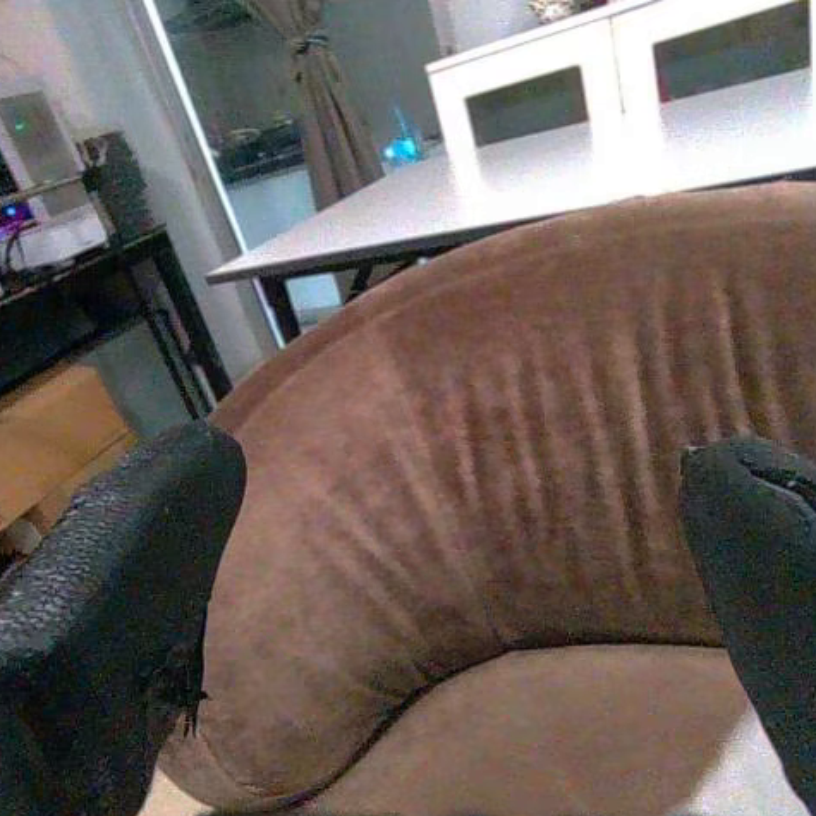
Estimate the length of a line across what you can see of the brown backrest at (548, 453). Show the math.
Physical size ≈ 38.9 cm
Endpoints: (472, 246), (616, 640)
Size in pixels = √((616 - 472)² + (640 - 246)²) = 419 px
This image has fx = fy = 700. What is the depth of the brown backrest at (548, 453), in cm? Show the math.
Depth = focal length × physical size / size in pixels = 700 × 38.9 / 419 = 65.0 cm
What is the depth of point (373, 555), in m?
0.616
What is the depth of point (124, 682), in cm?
6.6
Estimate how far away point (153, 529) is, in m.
0.071
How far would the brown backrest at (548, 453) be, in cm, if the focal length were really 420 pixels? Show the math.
Depth = focal length × physical size / size in pixels = 420 × 38.9 / 419 = 39.0 cm
